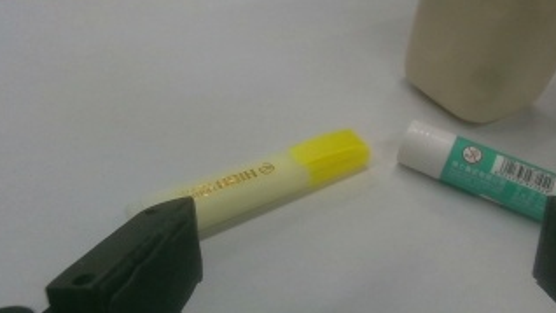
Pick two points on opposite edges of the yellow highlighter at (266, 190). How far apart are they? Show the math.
Physical size ≈ 2.3 cm
Endpoints: (256, 163), (273, 207)
Size in pixels = √((273 - 256)² + (207 - 163)²) = 47 px
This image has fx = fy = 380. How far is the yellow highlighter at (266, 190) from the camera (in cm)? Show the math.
Depth = focal length × physical size / size in pixels = 380 × 2.3 / 47 = 18.6 cm
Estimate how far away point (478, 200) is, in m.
0.205
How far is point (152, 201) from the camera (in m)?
0.166
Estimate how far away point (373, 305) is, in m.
0.157
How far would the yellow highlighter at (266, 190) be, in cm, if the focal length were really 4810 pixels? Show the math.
Depth = focal length × physical size / size in pixels = 4810 × 2.3 / 47 = 235.4 cm
